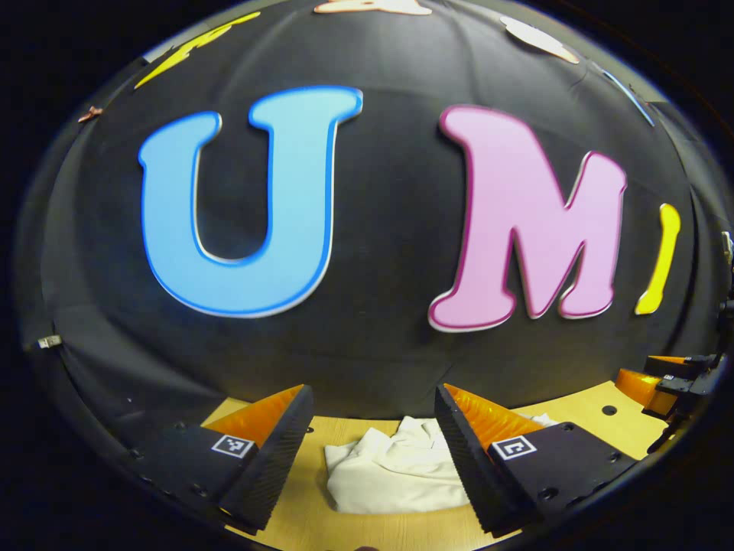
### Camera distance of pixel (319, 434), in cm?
about 38.6 cm

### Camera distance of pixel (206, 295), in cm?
about 27.6 cm

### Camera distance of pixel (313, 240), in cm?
about 25.6 cm

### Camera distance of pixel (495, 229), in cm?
about 24.3 cm

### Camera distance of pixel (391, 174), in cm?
about 23.7 cm

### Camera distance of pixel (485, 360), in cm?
about 30.6 cm

